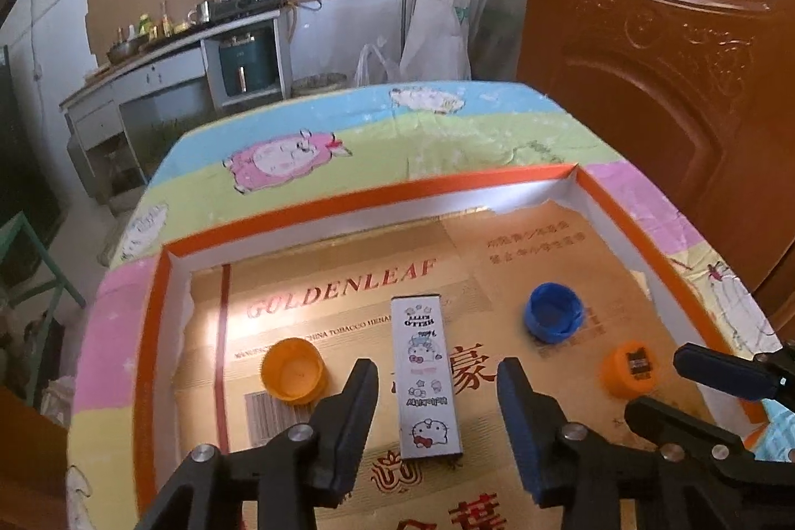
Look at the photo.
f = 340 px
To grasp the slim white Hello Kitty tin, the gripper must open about 0.9 inches.
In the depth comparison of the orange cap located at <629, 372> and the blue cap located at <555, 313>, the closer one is the orange cap.
